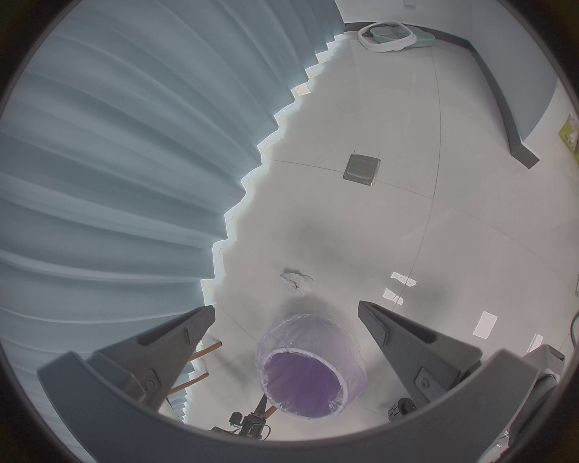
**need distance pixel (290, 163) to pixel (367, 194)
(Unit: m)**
0.370 m

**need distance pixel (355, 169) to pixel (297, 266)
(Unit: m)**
0.431 m

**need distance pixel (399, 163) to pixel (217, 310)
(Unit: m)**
1.074 m

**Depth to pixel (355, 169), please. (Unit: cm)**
54.0 cm

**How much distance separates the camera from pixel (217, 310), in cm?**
74.0 cm

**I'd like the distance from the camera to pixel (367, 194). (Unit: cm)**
50.8 cm

